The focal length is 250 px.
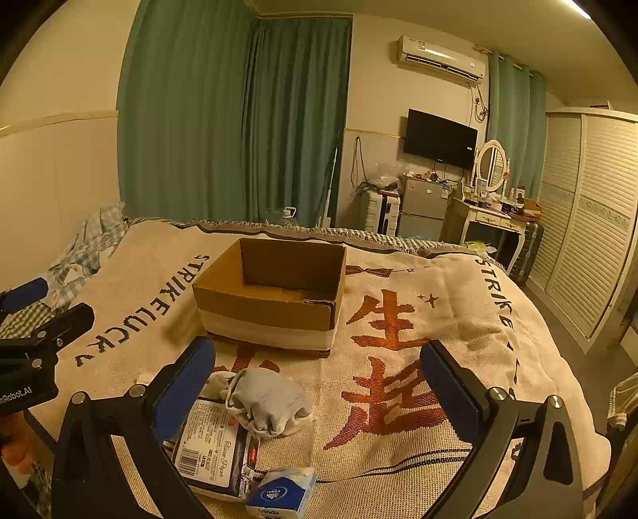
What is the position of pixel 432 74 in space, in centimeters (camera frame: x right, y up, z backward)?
(106.6, 180.8, -157.3)

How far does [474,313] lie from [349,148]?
203.5 cm

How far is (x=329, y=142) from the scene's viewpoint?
6.811 feet

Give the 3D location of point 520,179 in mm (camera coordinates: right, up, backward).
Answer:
(2089, 914, -1777)

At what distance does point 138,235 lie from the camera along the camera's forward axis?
0.515 meters

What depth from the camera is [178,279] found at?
501 mm

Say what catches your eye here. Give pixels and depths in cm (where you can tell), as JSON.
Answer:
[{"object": "small blue tissue packet", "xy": [283, 495]}, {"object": "flat tissue pack", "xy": [215, 447], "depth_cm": 18.0}]

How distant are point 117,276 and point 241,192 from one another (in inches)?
78.31

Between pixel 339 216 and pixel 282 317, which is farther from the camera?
pixel 339 216

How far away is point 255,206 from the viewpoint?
235.5 cm

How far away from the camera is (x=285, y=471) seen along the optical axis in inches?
7.27

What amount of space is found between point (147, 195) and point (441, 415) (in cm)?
138.1

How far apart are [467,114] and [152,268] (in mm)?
2619

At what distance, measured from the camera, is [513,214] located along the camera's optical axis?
5.508 feet

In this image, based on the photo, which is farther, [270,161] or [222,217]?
[270,161]

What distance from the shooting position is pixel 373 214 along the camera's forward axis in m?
1.858

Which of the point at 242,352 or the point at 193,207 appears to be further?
the point at 193,207

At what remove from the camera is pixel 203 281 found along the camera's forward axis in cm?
36.1
